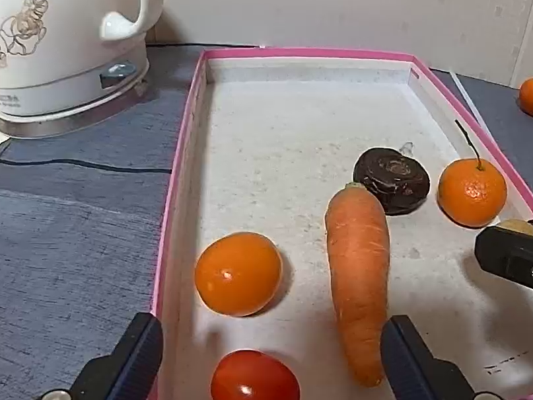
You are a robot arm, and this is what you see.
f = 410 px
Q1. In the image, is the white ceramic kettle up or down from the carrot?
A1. Up.

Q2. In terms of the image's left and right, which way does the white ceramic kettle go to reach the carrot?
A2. Right.

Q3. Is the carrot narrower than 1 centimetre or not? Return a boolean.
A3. False

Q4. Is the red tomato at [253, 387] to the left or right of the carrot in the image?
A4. Left.

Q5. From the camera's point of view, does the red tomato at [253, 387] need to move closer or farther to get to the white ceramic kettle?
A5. Farther.

